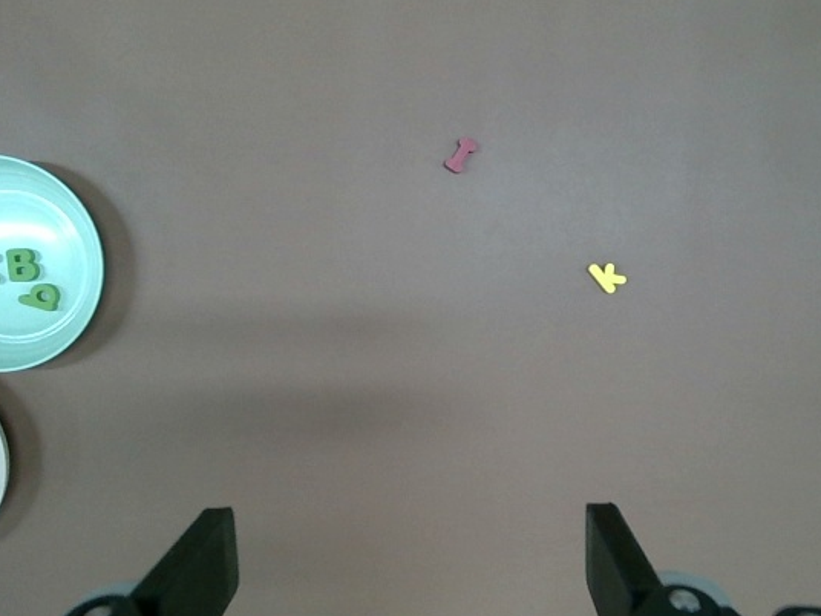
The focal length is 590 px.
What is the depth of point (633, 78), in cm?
55.8
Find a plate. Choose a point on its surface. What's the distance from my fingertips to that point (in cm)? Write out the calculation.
Where the fingertips would meet: at (412, 512), depth ≈ 16.4 cm
Plate: at (31, 262), depth ≈ 55.3 cm
Ahead = object depth − fingertip depth = 55.3 − 16.4 = 38.9 cm
Right of the fingertips ≈ -38.5 cm
Down from the fingertips ≈ -9.2 cm
Distance = √(ahead² + right² + down²) = √(38.9² + (-38.5)² + (-9.2)²) = 55.5 cm
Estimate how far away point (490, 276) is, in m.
0.570
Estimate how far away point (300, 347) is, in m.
0.572
